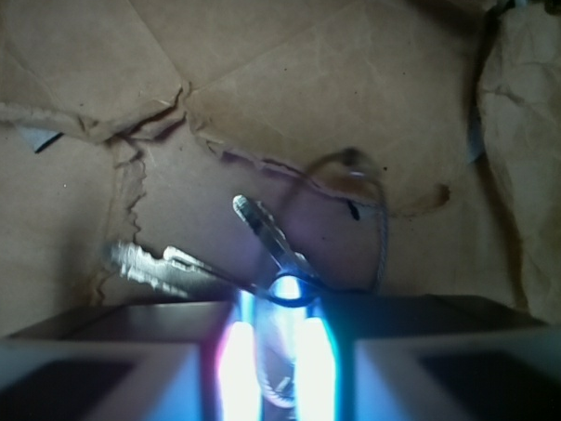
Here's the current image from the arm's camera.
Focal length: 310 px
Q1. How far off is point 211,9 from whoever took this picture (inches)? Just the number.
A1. 2.9

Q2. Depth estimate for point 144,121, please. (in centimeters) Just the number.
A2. 6.8

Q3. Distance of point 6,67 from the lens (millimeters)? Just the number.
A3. 60

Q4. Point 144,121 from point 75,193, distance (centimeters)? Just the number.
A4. 2.2

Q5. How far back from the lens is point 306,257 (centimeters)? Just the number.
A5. 7.4

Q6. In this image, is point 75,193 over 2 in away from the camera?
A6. Yes

